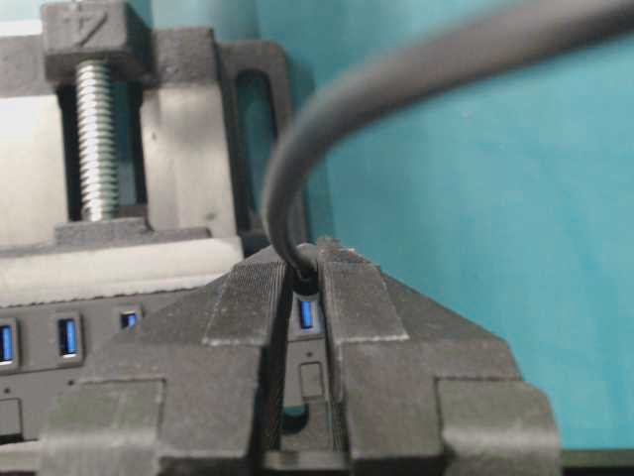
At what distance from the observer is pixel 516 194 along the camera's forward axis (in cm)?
31.2

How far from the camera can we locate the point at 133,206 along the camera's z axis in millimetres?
266

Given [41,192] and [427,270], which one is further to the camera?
[427,270]

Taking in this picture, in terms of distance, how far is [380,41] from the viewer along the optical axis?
0.32 meters

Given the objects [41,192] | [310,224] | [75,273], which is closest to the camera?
[75,273]

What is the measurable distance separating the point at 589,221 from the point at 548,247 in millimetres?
26

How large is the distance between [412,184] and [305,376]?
0.12m

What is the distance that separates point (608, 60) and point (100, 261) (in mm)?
266

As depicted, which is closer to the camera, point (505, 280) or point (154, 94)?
point (154, 94)

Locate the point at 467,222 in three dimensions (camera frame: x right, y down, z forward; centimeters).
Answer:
(7.3, -1.1, 30.7)

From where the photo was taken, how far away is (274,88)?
0.29 meters

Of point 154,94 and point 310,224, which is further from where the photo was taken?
point 310,224

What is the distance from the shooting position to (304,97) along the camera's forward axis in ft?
1.00

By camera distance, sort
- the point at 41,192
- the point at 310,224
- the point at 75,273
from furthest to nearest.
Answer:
the point at 310,224 → the point at 41,192 → the point at 75,273

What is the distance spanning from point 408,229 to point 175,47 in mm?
132

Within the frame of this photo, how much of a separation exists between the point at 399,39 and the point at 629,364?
0.19 m

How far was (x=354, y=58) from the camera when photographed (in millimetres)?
312

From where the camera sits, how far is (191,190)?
0.26 metres

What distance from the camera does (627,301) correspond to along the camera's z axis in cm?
31.2

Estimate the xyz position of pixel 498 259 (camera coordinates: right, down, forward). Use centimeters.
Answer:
(8.8, 0.7, 30.6)

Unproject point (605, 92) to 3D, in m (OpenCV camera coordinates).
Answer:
(0.148, -0.077, 0.325)

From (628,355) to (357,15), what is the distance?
0.690ft

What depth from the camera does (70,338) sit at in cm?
22.2
